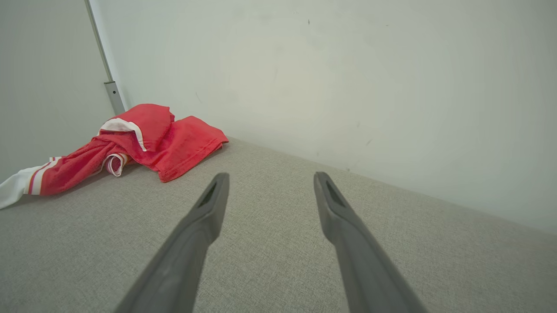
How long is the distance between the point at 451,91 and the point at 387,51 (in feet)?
0.445

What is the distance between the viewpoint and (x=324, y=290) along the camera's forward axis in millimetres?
184

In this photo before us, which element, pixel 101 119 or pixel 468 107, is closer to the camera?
pixel 468 107

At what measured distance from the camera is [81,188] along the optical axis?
12.27 inches

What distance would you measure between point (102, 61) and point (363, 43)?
963mm

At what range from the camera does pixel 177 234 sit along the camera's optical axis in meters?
0.070

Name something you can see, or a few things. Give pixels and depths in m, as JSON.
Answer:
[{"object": "garment", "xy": [143, 139], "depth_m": 0.318}]

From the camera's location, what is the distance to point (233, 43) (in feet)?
1.843

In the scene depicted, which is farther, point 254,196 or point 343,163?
point 343,163

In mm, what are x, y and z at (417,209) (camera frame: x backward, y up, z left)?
(-290, -74, -194)

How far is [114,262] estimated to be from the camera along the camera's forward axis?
20.8cm

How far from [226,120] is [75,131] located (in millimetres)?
631

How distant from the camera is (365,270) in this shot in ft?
0.200

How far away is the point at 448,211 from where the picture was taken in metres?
0.294

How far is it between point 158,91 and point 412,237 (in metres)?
0.908

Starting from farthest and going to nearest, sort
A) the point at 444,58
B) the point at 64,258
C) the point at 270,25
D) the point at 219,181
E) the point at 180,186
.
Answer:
the point at 270,25
the point at 444,58
the point at 180,186
the point at 64,258
the point at 219,181

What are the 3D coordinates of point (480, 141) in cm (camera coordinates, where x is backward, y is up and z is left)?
(-38.0, 2.5, -37.7)

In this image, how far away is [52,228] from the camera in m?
0.247
